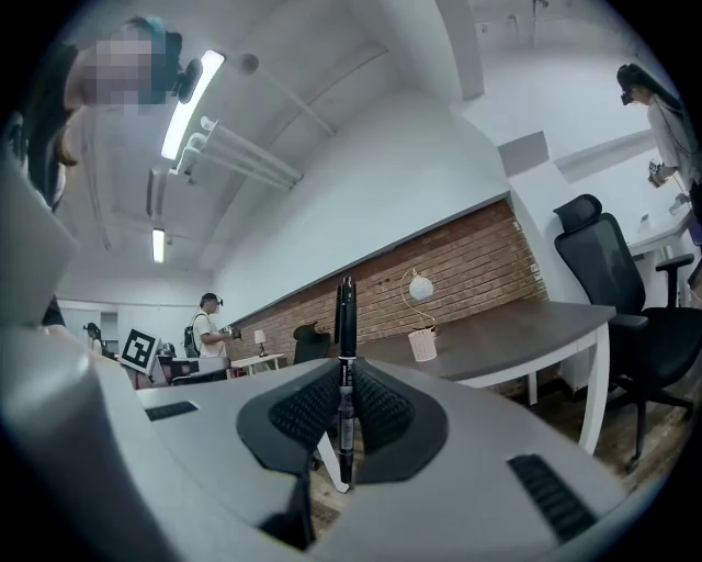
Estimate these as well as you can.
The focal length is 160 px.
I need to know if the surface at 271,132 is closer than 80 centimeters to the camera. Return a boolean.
false

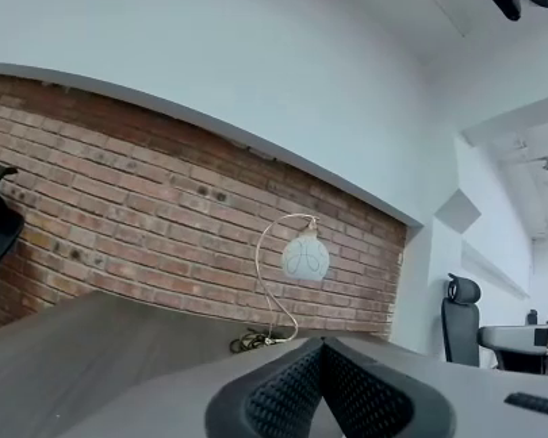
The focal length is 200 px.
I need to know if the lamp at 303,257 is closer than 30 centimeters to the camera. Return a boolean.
false

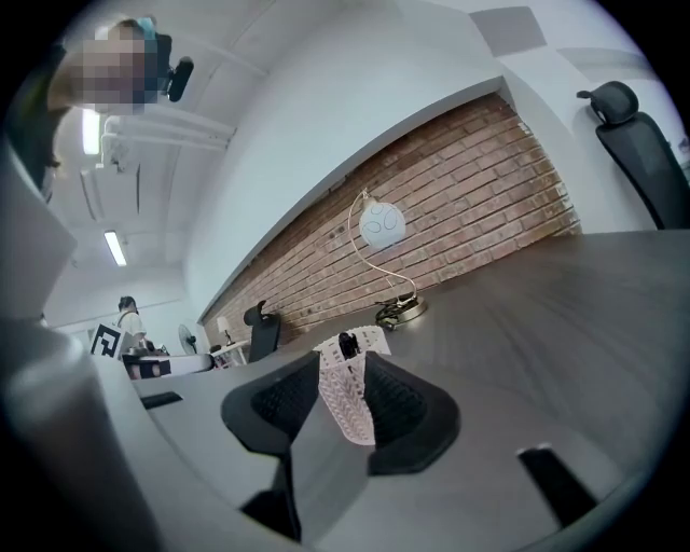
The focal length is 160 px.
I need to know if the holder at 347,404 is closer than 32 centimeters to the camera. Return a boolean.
true

